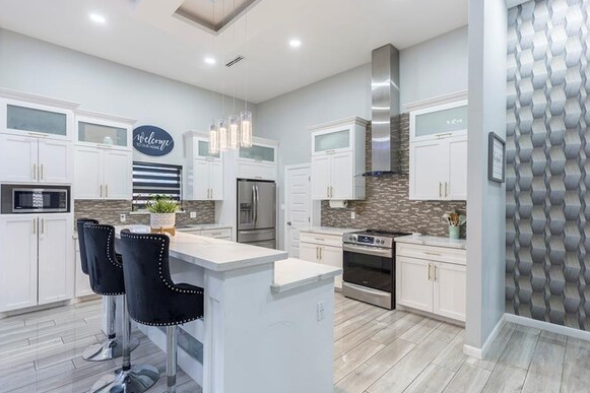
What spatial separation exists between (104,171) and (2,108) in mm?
1261

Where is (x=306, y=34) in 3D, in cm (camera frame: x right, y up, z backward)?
(16, 222, -416)

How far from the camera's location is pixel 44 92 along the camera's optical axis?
4353 mm

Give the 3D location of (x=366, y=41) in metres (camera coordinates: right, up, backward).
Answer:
(1.01, 2.20, -4.30)

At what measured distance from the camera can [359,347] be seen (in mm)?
2836

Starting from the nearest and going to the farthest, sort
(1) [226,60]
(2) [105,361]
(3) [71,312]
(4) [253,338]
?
(4) [253,338] → (2) [105,361] → (3) [71,312] → (1) [226,60]

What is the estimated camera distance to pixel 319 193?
5106mm

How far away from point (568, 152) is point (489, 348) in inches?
84.5

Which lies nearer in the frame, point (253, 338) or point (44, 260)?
point (253, 338)

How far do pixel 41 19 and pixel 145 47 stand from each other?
1173mm

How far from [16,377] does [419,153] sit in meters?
4.61

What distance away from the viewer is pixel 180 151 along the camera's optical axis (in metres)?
5.68

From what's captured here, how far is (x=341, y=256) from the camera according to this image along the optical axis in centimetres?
447

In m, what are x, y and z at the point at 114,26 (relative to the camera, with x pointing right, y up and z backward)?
(-2.34, 2.20, -4.00)

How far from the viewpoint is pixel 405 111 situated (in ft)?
14.6

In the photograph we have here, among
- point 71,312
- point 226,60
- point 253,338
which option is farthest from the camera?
point 226,60

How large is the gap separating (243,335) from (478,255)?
2.19m

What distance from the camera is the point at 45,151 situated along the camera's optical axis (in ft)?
12.6

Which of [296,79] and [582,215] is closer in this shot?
[582,215]

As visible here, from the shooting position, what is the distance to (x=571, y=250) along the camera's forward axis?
3035 millimetres

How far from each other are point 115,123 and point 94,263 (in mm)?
3012

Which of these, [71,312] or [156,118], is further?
[156,118]

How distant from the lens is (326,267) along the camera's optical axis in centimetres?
212
